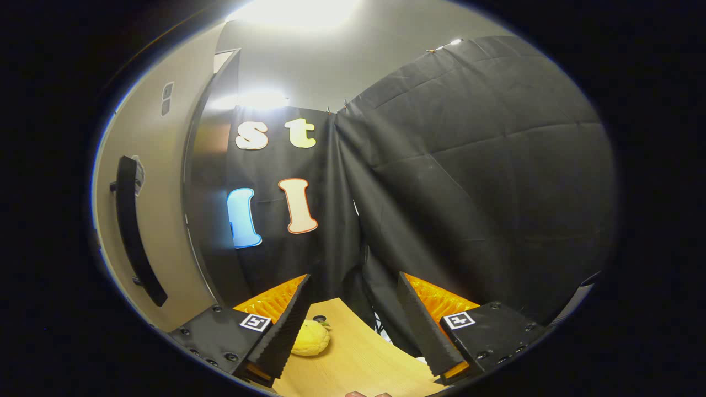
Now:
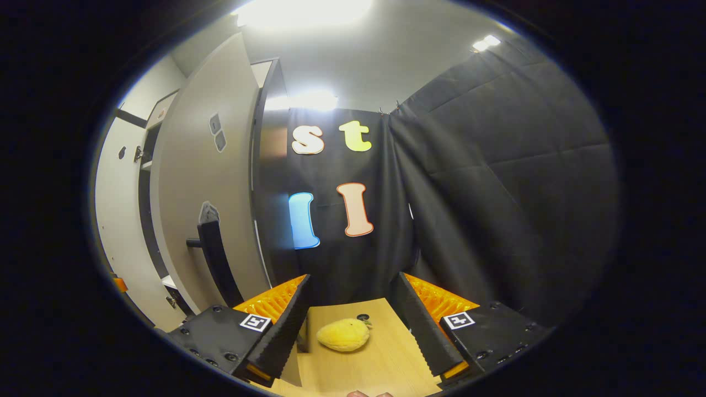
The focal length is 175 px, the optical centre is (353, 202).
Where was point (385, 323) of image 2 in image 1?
[345, 324]
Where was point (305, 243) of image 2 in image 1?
[246, 242]
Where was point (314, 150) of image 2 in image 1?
[258, 146]
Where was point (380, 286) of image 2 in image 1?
[332, 285]
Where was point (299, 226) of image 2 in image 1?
[239, 224]
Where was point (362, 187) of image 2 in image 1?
[304, 183]
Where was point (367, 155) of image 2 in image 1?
[311, 151]
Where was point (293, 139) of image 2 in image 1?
[237, 134]
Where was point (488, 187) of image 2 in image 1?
[433, 175]
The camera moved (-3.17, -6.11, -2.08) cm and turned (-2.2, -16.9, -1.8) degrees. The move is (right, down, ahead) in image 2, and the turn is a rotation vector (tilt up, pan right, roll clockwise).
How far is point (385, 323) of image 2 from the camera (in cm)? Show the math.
In image 1: (345, 324)
Lens distortion: too large to triangulate
Depth by eye ≈ 58.9 cm
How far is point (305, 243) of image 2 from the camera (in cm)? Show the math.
In image 1: (246, 242)
Lens distortion: too large to triangulate
Depth by eye ≈ 77.7 cm
